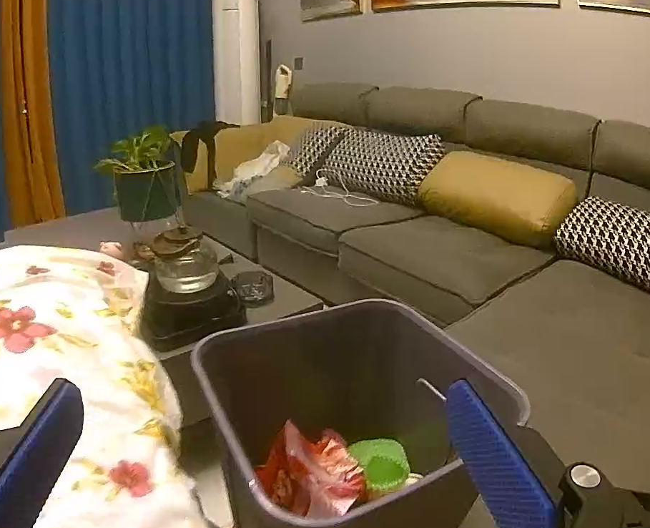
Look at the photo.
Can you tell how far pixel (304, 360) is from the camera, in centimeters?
44.9 cm.

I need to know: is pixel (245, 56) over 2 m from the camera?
Yep.

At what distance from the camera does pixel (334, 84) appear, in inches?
104.8 in.

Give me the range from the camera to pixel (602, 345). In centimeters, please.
89.6 cm.

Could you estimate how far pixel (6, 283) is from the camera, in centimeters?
38.0 cm.

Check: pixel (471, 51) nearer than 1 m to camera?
Nope.

